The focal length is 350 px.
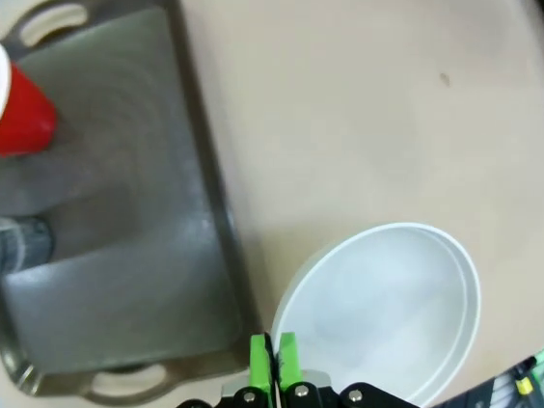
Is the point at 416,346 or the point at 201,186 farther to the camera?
the point at 201,186

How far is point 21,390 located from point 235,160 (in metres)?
0.344

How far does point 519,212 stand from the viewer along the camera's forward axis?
389 millimetres

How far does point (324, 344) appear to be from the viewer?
0.172 metres

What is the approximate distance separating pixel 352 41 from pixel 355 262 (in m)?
0.268

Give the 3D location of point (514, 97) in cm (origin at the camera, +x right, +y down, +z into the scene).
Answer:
(33.6, -15.0, 38.8)

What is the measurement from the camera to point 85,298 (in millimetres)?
289

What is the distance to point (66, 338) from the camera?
28.6cm

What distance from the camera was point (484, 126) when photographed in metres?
0.375

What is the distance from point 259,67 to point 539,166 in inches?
16.10

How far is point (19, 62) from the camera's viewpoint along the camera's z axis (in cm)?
27.4

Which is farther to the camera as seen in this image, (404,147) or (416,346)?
(404,147)

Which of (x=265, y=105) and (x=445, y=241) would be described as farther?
(x=265, y=105)

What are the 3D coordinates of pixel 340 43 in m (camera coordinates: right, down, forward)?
(0.072, -0.167, 0.336)

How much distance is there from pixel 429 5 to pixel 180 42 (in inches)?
12.02

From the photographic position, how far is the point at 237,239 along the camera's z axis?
0.313 meters

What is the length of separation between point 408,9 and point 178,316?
1.385 ft

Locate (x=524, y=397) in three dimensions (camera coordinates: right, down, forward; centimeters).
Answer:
(42.2, 31.1, 40.3)

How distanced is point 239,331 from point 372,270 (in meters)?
0.186

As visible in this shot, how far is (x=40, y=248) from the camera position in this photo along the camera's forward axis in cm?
27.1

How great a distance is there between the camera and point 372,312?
174 millimetres
